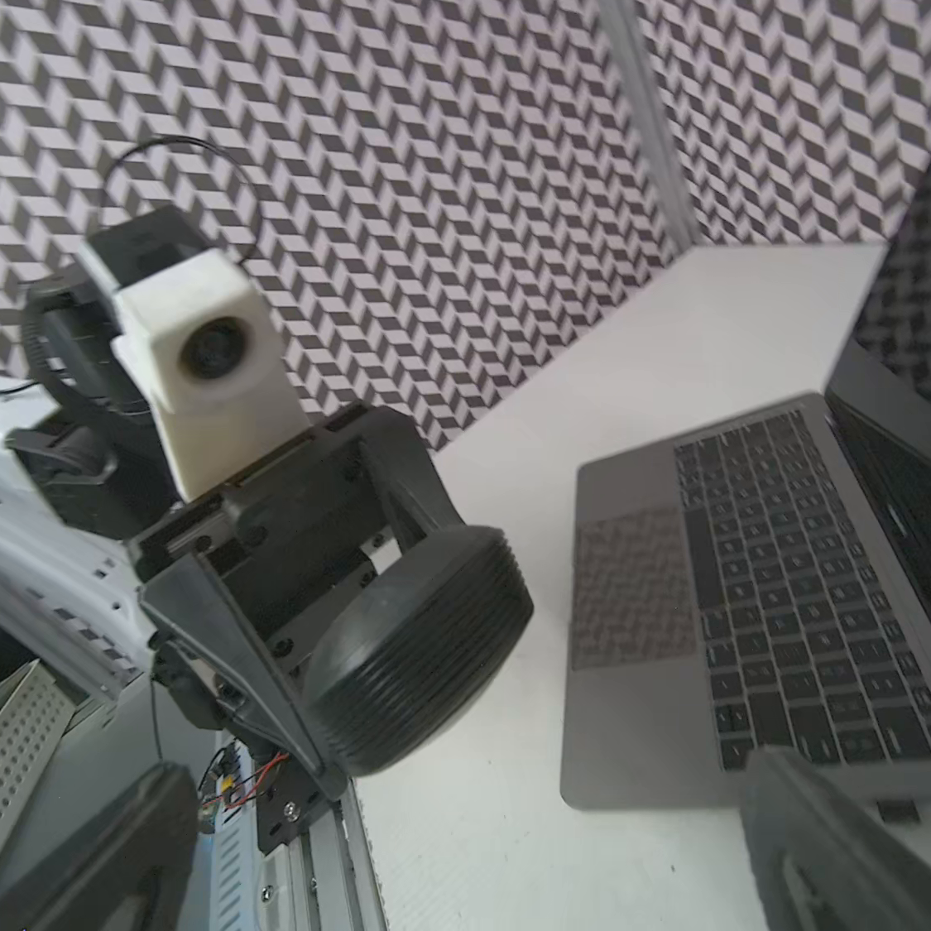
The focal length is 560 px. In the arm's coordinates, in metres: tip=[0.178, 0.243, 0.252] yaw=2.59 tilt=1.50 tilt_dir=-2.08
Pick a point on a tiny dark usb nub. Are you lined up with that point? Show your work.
Tiny dark usb nub: pixel (898, 812)
Spot straight below the gripper: below the picture
Gap right in the picture ≈ 0.109 m
Gap up in the picture ≈ 0.075 m
Picture right, in the arm's axes = (cos(yaw), sin(yaw)) = (cos(2.59), sin(2.59)) = (-0.852, 0.524)
Picture up, in the arm's axes = (-sin(yaw), cos(yaw)) = (-0.524, -0.852)
Move = gap right * picture right + gap up * picture up = 0.109 * (-0.852, 0.524) + 0.075 * (-0.524, -0.852) = (-0.132, -0.007) m
Target = tip + move = (0.178, 0.243) + (-0.132, -0.007) = (0.046, 0.236) m
Distance to move = sqrt((-0.132)^2 + (-0.007)^2) = 0.132 m
Lined up (within 0.02 m)? 0.132 >= 0.02, so no
